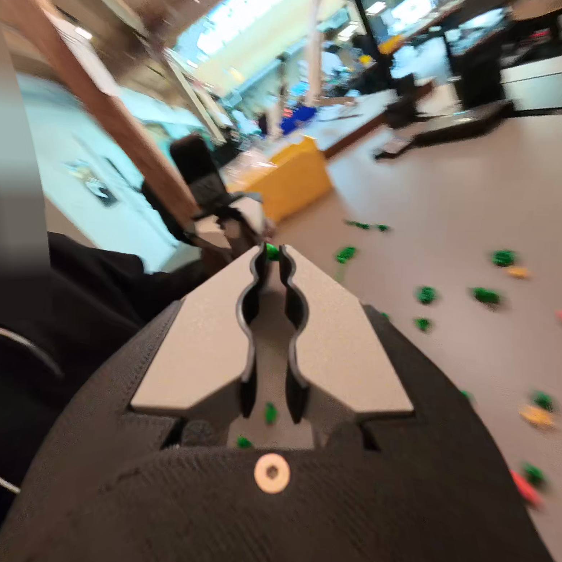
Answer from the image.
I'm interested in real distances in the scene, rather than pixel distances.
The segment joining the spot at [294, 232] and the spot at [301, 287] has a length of 0.44 m.
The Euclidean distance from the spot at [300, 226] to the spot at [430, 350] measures 0.37 m.
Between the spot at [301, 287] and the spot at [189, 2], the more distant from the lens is the spot at [189, 2].
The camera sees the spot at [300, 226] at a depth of 0.54 m.
